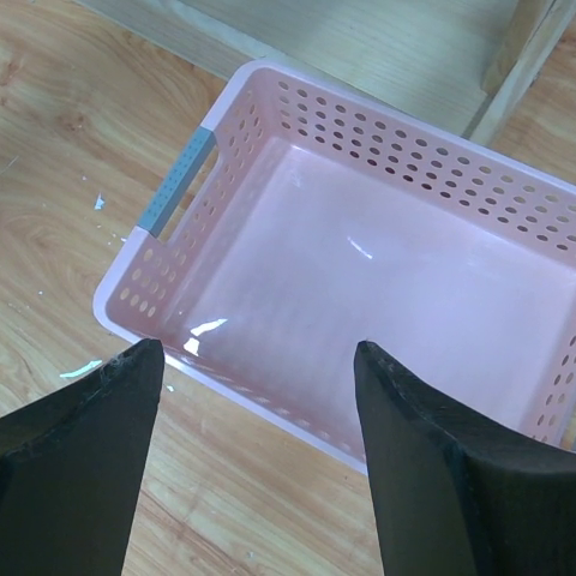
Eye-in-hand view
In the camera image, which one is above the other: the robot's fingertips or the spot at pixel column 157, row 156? The spot at pixel column 157, row 156.
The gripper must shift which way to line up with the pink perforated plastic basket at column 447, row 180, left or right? Right.
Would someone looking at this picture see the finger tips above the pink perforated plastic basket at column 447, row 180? No.
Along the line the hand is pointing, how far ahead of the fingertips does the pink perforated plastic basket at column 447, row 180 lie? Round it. 21 centimetres.
